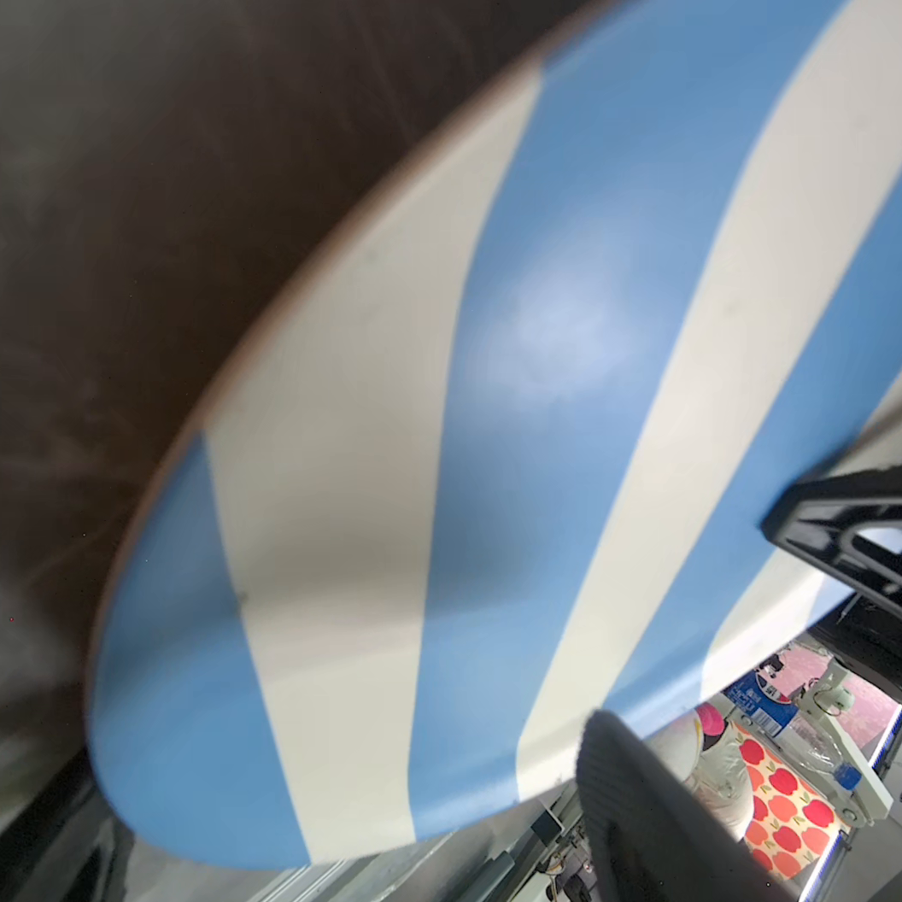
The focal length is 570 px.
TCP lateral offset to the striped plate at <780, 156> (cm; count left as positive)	-4.1
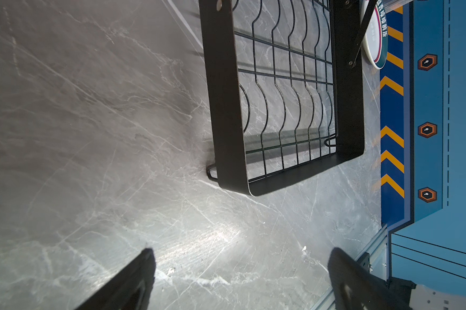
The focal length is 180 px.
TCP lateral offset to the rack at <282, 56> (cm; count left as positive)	-6.1
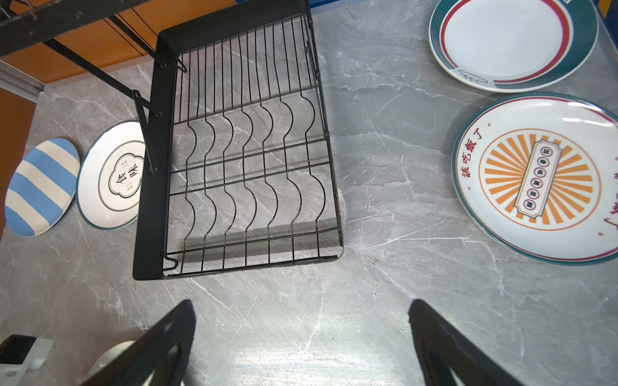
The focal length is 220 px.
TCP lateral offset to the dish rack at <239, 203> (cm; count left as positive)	10.9
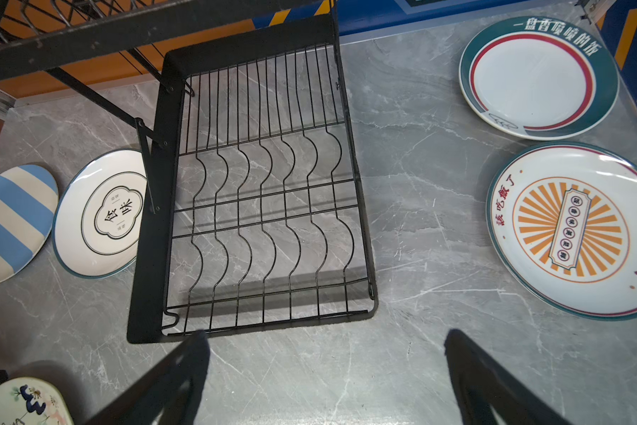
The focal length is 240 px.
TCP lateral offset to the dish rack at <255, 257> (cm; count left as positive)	10.8
